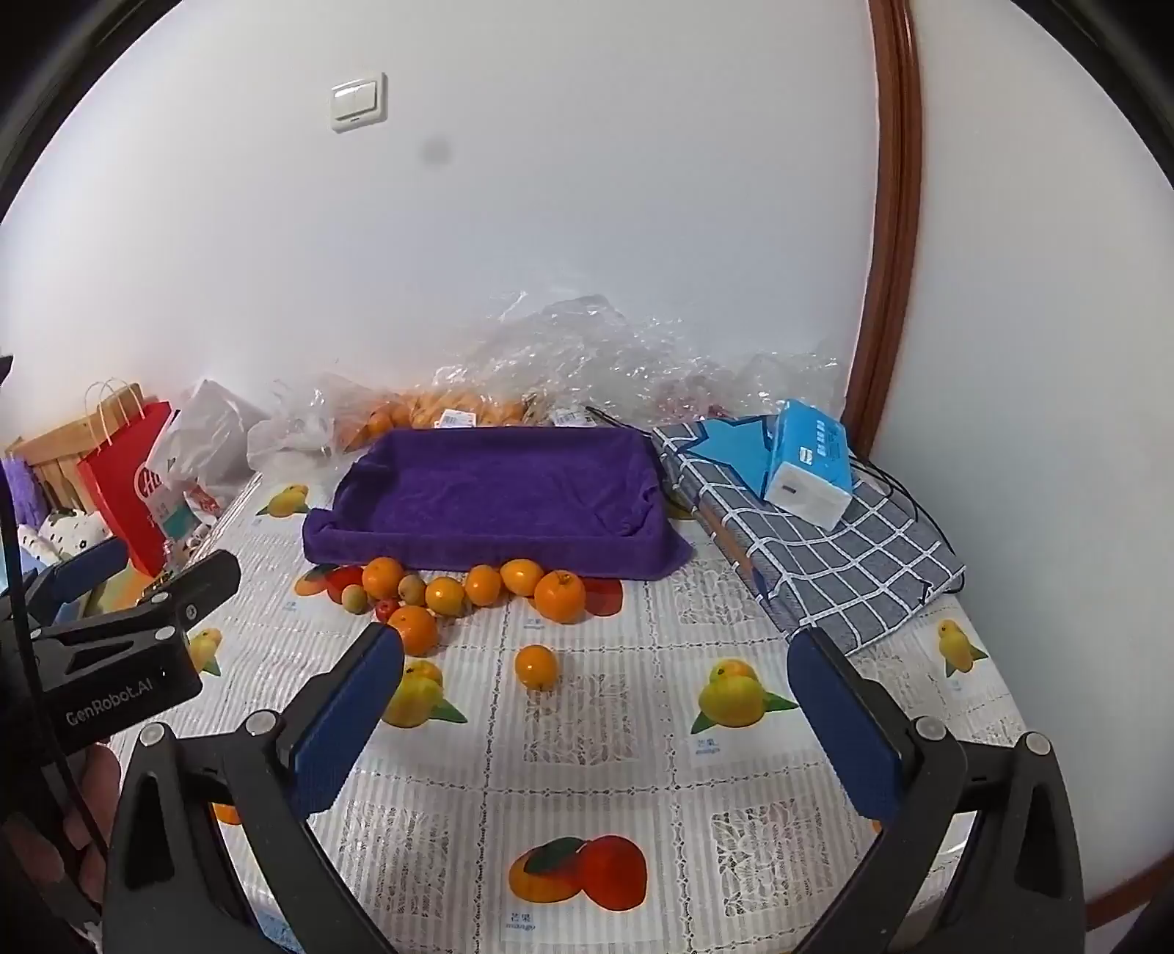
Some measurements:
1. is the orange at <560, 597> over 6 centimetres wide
no
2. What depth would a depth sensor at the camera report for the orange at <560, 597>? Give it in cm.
around 35.2 centimetres
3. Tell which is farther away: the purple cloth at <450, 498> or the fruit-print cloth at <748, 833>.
the purple cloth
